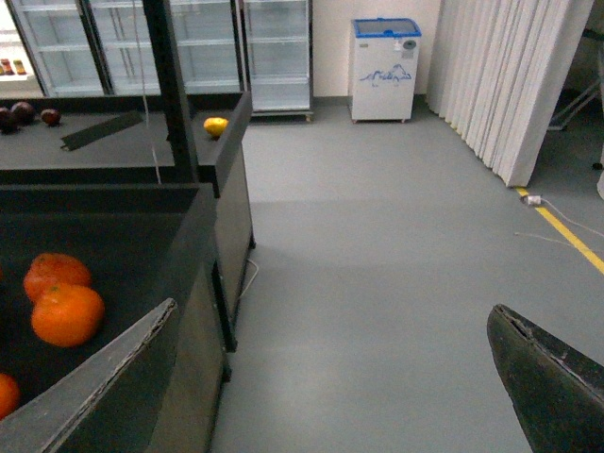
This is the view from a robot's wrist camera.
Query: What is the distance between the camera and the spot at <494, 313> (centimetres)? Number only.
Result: 9.9
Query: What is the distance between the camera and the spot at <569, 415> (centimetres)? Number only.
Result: 7.4
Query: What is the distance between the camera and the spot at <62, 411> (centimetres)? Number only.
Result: 6.2
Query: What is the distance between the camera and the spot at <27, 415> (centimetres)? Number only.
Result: 6.2
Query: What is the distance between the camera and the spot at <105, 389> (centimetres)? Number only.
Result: 6.8
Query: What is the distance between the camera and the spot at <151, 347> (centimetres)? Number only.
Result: 8.2
